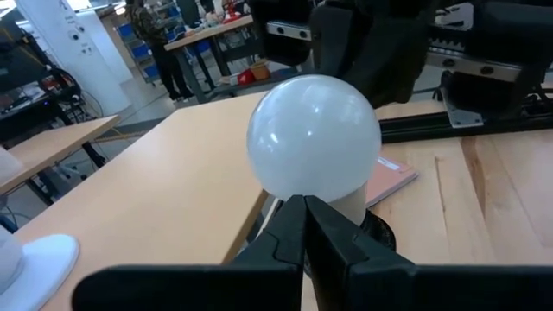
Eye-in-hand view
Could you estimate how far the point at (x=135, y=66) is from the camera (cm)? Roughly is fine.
492 centimeters

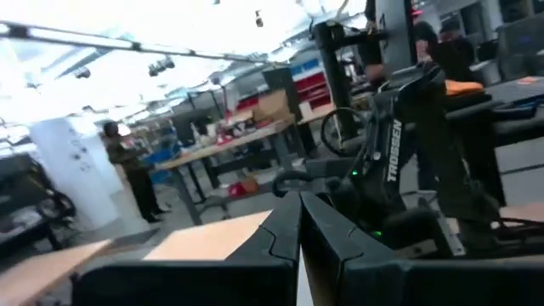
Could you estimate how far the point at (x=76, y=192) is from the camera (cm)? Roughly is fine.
382 centimeters

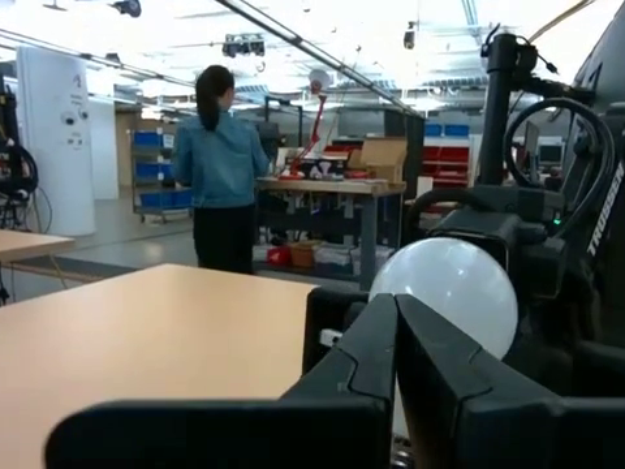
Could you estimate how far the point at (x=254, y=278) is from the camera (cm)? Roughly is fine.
120 centimeters

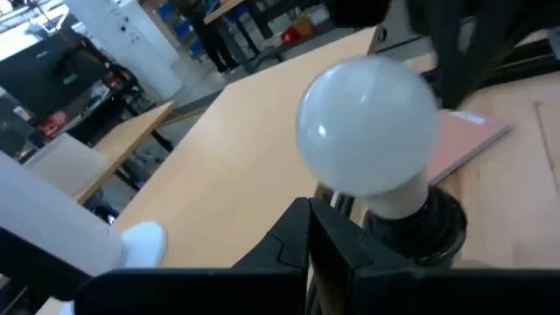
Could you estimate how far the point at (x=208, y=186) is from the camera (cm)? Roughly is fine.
73 centimeters

